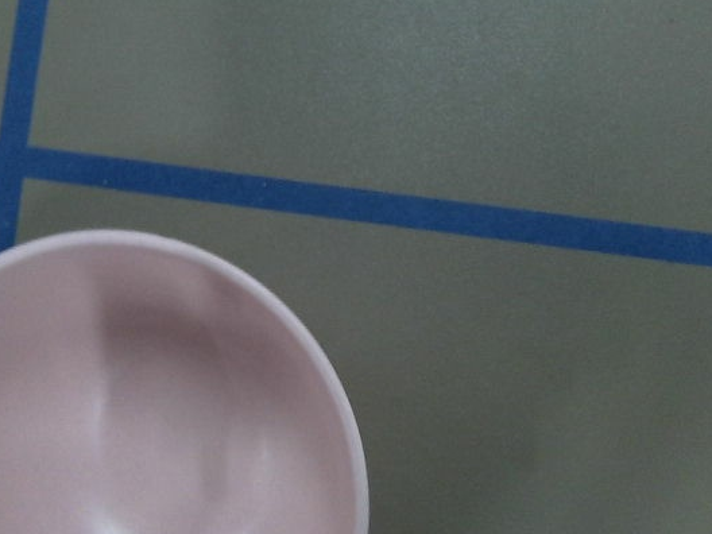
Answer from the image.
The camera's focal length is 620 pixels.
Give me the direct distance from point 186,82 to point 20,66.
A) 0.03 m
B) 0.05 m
B
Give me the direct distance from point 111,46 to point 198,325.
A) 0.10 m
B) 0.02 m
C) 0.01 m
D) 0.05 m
A
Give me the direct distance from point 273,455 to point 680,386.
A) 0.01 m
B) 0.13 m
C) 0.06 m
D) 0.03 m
B
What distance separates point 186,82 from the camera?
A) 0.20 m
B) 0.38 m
A
